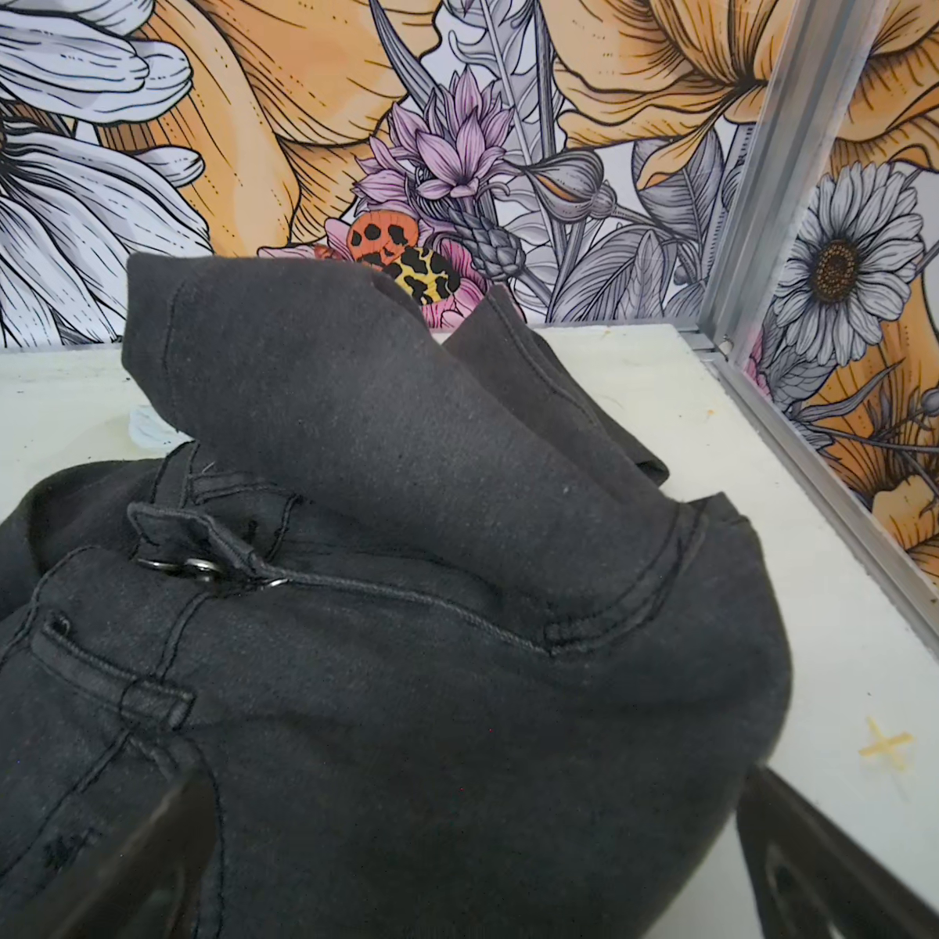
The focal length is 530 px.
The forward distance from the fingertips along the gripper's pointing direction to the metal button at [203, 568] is 100 mm.
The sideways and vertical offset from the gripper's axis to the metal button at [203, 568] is 97 mm left and 20 mm down.
